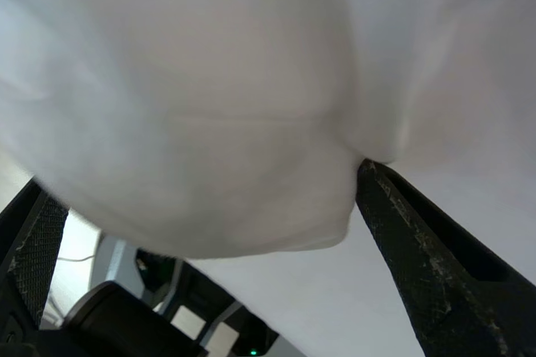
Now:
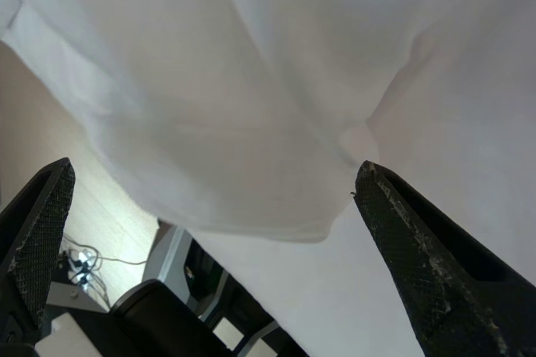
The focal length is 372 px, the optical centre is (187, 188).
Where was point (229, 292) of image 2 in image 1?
[185, 279]
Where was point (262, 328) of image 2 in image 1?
[223, 311]
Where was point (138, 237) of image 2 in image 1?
[81, 230]
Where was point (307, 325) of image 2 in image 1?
[306, 326]
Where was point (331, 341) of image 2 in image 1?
[336, 341]
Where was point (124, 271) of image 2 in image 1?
[68, 271]
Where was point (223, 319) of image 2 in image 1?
[181, 308]
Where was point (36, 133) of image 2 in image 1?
out of view
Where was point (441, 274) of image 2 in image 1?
on the gripper
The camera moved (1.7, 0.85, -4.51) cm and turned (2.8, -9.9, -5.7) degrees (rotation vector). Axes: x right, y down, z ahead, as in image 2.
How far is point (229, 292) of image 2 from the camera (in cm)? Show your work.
Match in image 1: (185, 279)
Lens distortion: small
Corrected for the turn = (185, 279) rotated by (-2.8, 9.9, 5.7) degrees = (240, 302)
Parallax in x = 240 - 229 = 11 px
Pixels from centre = 240 - 187 = 53 px
Depth = (focal length * move right - pixels from centre * move ahead) / parallax = (372 * 1.7 - 53 * (-4.51)) / 11 = (632.4 - (-239.03)) / 11 = 871.43 / 11 = 79.2 cm
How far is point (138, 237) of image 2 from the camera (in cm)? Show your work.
Match in image 1: (81, 230)
Lens distortion: small
Corrected for the turn = (81, 230) rotated by (-2.8, 9.9, 5.7) degrees = (143, 239)
Parallax in x = 143 - 138 = 5 px, too small to triangulate
Depth ≈ 145.6 cm
